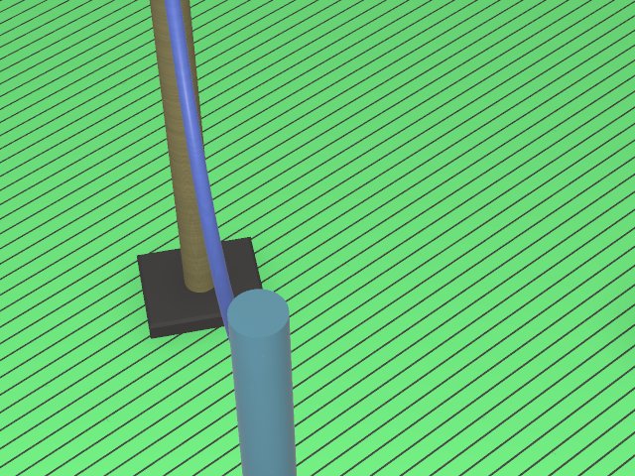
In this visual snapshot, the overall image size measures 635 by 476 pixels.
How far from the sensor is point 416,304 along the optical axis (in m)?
1.067

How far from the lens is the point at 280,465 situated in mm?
676

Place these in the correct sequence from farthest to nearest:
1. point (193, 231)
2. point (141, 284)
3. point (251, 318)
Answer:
point (141, 284), point (193, 231), point (251, 318)

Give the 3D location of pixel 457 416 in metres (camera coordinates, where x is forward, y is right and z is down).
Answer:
(1.008, 0.089, 0.113)

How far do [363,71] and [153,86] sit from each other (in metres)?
0.160

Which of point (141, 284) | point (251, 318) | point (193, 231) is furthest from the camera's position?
point (141, 284)

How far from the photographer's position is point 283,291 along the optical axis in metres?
1.076

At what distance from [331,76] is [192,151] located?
0.367m

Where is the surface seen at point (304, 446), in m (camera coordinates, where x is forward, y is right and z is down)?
(0.995, -0.008, 0.130)

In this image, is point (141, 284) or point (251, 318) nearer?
point (251, 318)

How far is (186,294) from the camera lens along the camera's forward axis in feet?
3.467

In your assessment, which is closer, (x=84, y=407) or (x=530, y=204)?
(x=84, y=407)

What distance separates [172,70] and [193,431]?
0.238 m

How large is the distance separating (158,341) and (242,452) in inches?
15.00

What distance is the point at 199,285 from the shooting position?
1.051 metres

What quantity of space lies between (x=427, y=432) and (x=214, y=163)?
0.275 m

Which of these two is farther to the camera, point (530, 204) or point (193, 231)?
point (530, 204)

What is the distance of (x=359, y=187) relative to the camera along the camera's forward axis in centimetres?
113.7

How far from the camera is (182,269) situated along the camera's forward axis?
1071 mm

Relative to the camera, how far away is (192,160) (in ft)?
2.823

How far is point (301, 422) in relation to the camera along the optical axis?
1.007 m

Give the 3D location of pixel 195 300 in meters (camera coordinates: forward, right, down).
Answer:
(1.053, -0.080, 0.042)

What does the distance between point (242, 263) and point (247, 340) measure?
1.530 ft
